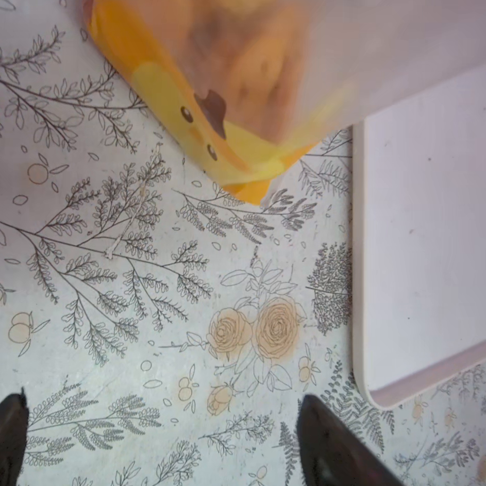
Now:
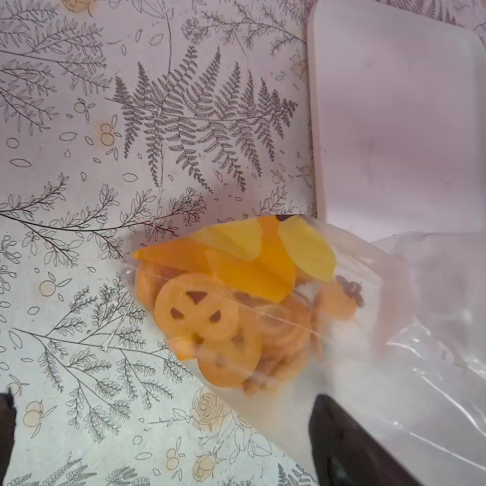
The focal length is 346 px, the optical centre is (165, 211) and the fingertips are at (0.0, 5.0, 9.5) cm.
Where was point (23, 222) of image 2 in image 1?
[5, 84]
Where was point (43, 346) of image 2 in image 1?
[33, 246]
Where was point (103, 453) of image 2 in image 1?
[106, 379]
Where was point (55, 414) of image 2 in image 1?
[48, 329]
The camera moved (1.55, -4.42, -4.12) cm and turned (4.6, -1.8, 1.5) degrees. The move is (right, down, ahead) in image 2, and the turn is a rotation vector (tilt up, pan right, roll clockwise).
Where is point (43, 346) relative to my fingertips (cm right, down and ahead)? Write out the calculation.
In image 1: (33, 246)
Lens distortion: small, but non-square pixels can throw off triangulation
Estimated depth ≈ 20.2 cm
Right of the camera ≈ -7.1 cm
Down from the camera ≈ 7.3 cm
Offset = (right, down, depth) - fingertips = (-7.1, 7.3, 20.2) - (0.0, 5.0, 9.5) = (-7.1, 2.3, 10.7) cm
Would the fingertips close on that exact spot? no
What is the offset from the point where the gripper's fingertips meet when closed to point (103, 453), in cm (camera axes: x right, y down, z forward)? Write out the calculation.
In image 1: (106, 379)
Lens distortion: small, but non-square pixels can throw off triangulation
Estimated depth ≈ 21.4 cm
Right of the camera ≈ -3.8 cm
Down from the camera ≈ 14.0 cm
Offset = (right, down, depth) - fingertips = (-3.8, 14.0, 21.4) - (0.0, 5.0, 9.5) = (-3.8, 9.0, 11.9) cm
Would the fingertips close on that exact spot? no
